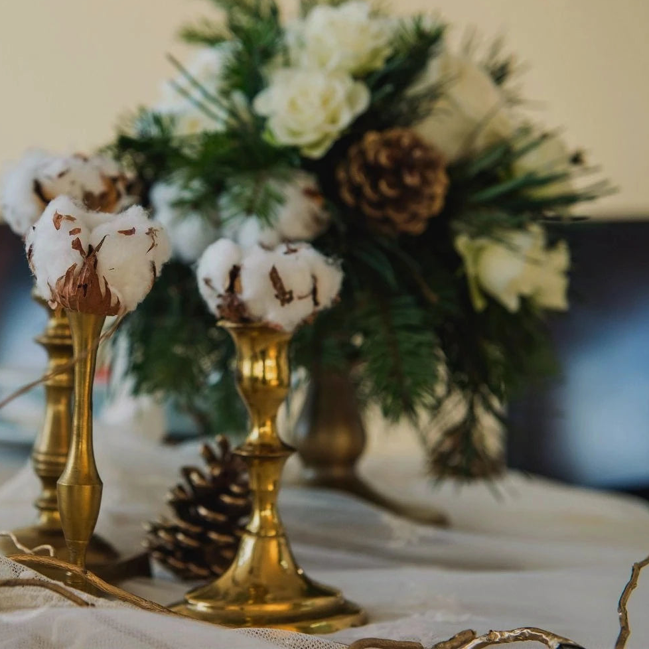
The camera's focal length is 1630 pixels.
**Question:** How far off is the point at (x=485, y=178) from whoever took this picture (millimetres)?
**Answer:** ~1051 millimetres

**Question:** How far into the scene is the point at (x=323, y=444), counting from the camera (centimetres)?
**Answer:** ~115.6 centimetres

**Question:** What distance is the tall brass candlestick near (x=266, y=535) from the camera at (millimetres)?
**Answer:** ~810 millimetres

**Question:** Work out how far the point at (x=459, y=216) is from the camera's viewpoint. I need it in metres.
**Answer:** ~1.035 metres

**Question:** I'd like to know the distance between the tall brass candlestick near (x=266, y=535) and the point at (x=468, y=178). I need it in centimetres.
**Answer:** ~33.6 centimetres

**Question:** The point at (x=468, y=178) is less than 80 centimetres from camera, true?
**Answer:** nope

